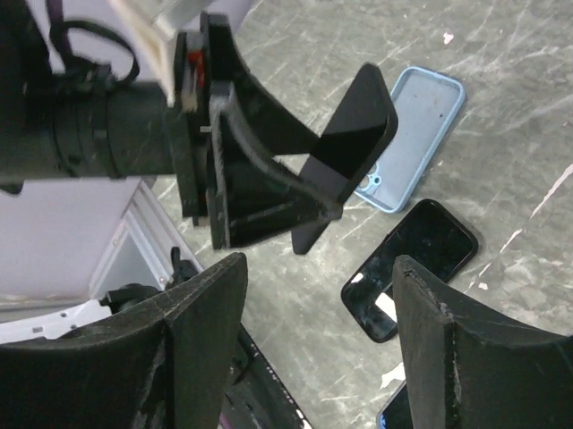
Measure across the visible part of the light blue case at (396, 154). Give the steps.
True span ≈ 15.5 cm
Endpoints: (370, 203), (439, 74)
Span in the image = √((439 − 370)² + (203 − 74)²) = 146 px
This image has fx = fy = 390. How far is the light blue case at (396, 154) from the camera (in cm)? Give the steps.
Depth = focal length × true span / span in the image = 390 × 15.5 / 146 = 41.4 cm
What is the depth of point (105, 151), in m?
0.203
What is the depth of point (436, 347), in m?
0.083
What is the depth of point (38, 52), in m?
0.178
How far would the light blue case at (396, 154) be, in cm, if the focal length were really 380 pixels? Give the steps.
Depth = focal length × true span / span in the image = 380 × 15.5 / 146 = 40.3 cm
